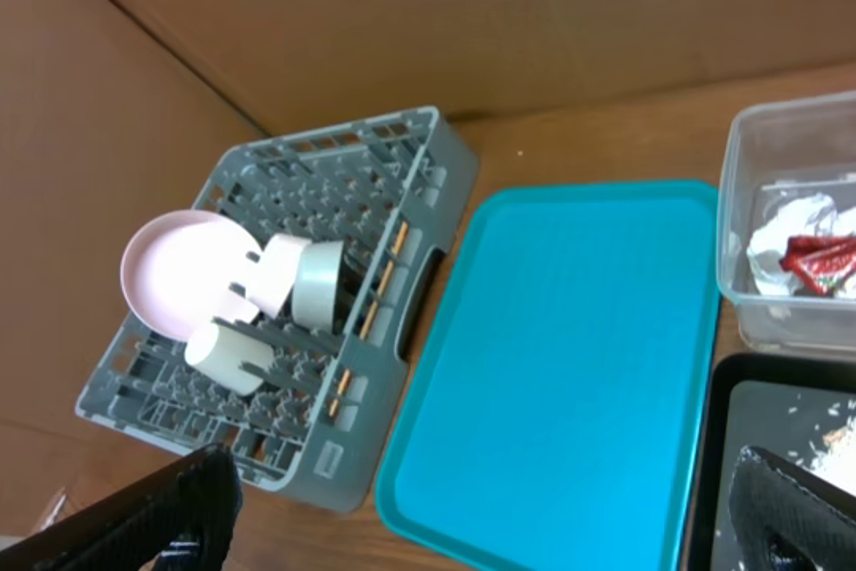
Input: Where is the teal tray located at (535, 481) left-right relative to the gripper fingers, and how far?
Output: Right 0.05m.
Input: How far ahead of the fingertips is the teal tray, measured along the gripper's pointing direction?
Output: Roughly 0.29m.
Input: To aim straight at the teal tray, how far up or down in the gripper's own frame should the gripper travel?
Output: Down 0.29m.
